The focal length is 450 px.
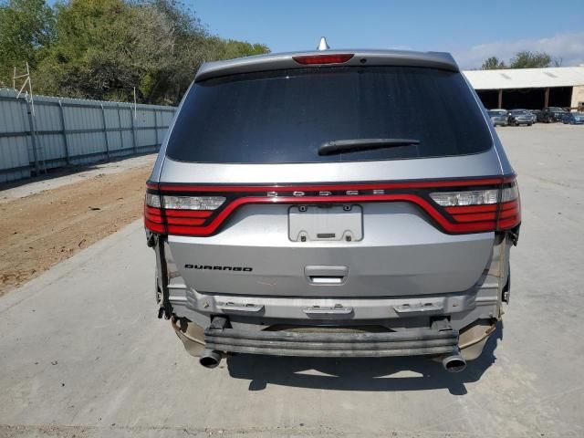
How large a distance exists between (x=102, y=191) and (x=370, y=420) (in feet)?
35.8

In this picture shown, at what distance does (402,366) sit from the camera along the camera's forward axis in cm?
305

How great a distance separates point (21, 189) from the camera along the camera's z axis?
39.3 feet

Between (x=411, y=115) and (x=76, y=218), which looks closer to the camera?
(x=411, y=115)

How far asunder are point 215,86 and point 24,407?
229 centimetres

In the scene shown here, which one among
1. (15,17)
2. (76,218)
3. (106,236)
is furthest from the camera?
(15,17)

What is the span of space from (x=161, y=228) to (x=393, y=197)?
1207 millimetres

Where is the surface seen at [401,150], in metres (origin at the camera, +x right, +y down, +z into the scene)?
(0.53, -0.34, 2.19)

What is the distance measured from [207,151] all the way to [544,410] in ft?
7.90

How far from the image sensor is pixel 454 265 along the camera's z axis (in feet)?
7.19

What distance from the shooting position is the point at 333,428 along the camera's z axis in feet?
8.19

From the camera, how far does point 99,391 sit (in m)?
2.89

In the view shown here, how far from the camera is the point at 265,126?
233cm

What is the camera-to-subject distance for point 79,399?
9.28 ft

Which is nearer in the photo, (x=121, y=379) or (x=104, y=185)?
(x=121, y=379)

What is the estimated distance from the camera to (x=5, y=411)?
8.97 ft

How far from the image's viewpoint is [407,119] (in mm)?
2277

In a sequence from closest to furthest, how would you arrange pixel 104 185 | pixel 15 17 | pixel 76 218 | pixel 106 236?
pixel 106 236
pixel 76 218
pixel 104 185
pixel 15 17

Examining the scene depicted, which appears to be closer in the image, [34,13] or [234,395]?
[234,395]

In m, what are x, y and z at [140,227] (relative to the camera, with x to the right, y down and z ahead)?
(-2.49, 0.14, 7.38)

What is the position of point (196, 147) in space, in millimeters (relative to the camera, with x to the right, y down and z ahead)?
(-505, -379, 2367)

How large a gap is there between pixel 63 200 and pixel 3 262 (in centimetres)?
505

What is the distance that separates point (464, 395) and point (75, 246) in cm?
566
